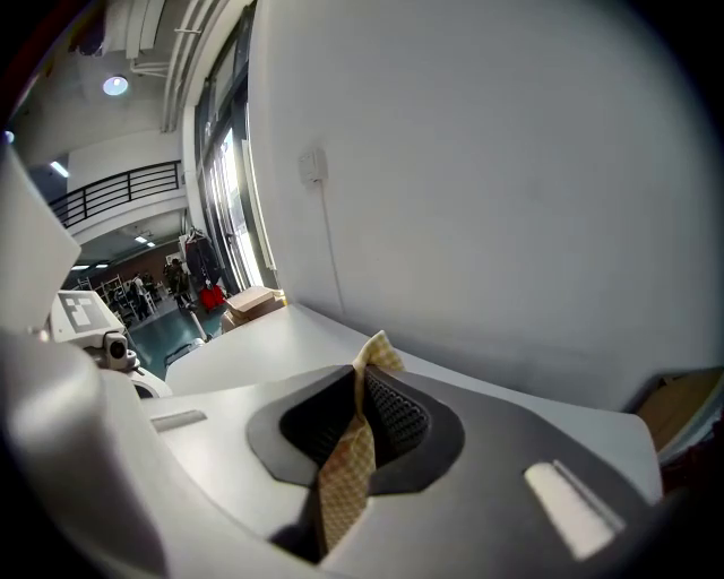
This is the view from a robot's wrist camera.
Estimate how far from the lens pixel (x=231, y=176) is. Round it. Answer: I'd say 146cm.
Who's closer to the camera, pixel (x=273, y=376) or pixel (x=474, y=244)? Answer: Pixel (x=474, y=244).
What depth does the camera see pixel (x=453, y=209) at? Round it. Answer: Maybe 30cm.
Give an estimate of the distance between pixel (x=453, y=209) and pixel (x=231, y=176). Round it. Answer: Roughly 228cm in a straight line.
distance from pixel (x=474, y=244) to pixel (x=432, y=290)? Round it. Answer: roughly 14cm
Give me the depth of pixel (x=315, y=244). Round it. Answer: That's 57cm.
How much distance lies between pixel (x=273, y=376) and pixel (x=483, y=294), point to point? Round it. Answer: Best guess: 52cm.
